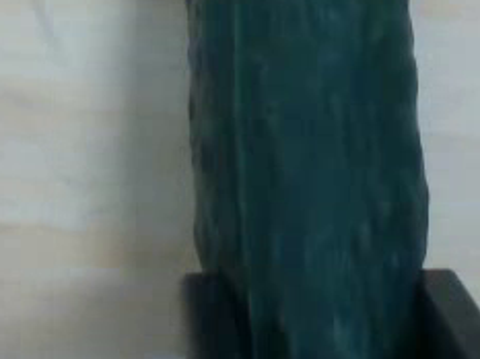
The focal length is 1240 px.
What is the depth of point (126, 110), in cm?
24.6
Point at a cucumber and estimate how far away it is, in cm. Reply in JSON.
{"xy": [310, 180], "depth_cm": 18.7}
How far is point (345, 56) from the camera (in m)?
0.193
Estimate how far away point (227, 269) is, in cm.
19.2
